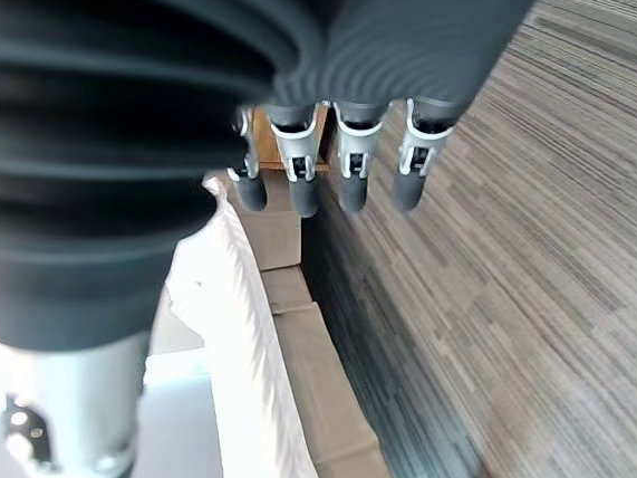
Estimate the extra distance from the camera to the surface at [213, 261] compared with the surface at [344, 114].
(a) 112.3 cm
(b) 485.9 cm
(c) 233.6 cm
(a) 112.3 cm

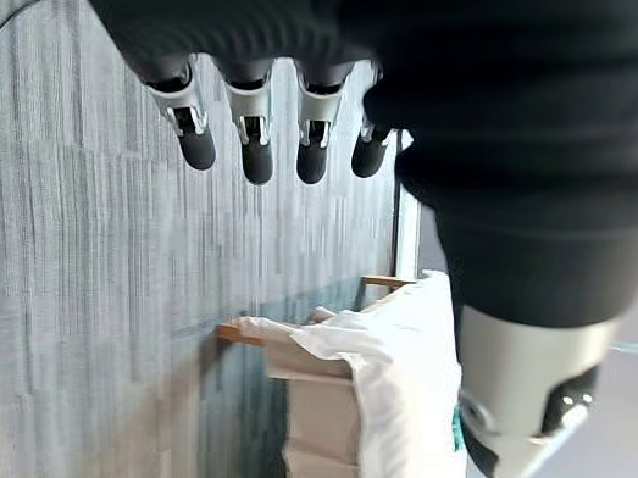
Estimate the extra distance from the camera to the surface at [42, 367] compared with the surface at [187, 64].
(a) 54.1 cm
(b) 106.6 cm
(a) 54.1 cm

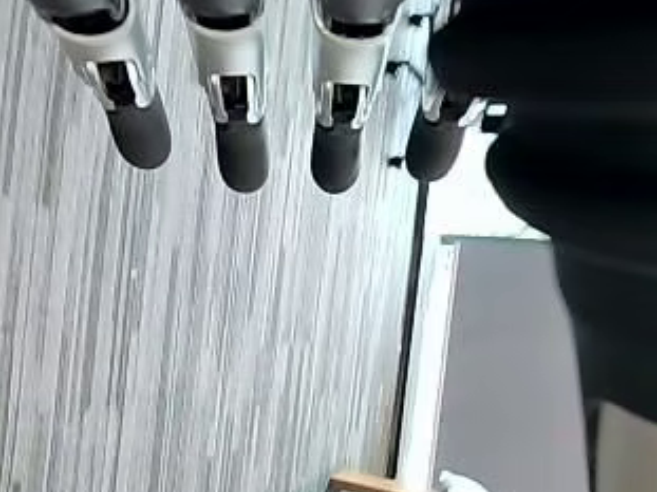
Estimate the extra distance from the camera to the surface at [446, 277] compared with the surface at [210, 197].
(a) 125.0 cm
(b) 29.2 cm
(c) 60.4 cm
(a) 125.0 cm

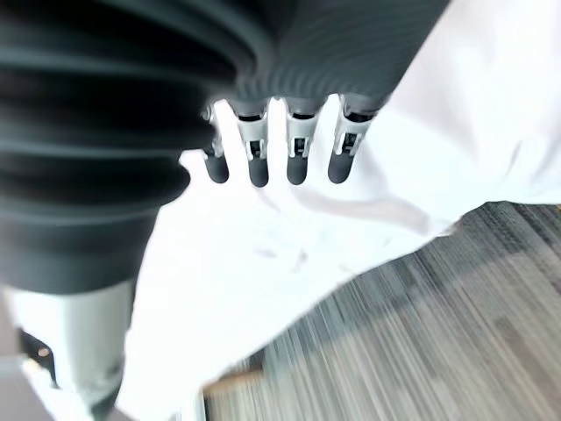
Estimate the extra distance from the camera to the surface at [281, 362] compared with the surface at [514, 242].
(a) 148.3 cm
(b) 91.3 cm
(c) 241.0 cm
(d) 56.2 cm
(d) 56.2 cm

